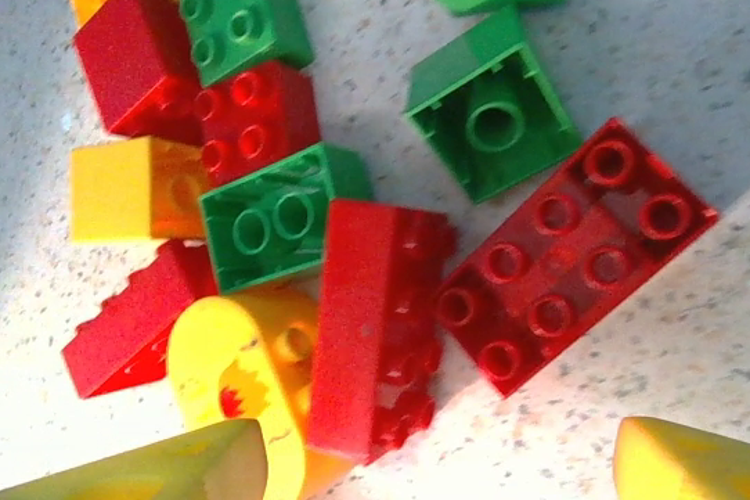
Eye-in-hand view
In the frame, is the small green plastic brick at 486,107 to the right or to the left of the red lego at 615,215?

Left

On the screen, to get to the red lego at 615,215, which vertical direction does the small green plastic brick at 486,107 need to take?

Down

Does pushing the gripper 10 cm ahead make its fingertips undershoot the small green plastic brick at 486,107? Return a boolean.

False

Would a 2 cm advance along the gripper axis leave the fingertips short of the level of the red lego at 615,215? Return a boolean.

True

